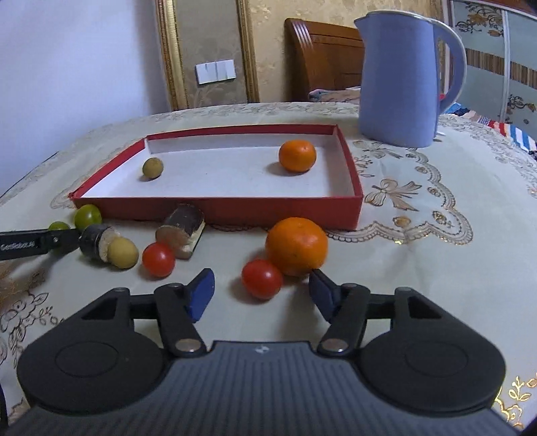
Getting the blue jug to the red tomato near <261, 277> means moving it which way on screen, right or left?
left
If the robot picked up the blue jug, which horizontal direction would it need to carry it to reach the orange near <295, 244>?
left
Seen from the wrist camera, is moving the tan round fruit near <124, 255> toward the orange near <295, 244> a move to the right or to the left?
right
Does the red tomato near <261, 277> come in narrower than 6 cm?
yes
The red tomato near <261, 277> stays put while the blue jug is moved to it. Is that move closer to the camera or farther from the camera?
closer
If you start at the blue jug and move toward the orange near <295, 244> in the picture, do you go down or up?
down
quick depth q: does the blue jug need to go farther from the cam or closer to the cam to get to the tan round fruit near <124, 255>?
closer
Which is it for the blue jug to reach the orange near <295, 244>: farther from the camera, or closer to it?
closer
